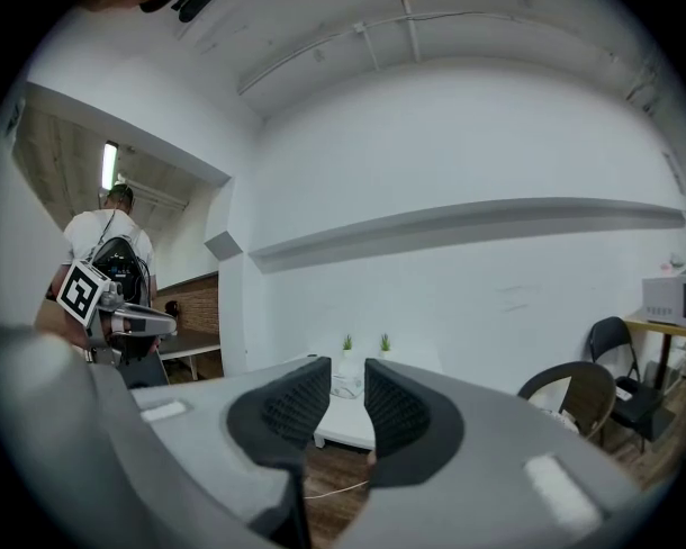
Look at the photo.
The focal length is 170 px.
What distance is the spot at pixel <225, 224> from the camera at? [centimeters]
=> 110.9 cm
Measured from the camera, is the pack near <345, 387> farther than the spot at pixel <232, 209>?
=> no
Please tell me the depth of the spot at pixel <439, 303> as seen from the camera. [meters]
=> 0.810 m
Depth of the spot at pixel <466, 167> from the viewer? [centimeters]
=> 66.2 cm
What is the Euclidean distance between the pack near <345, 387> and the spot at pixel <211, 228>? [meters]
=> 1.517 m
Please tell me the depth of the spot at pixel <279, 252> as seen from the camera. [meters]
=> 1.297 m
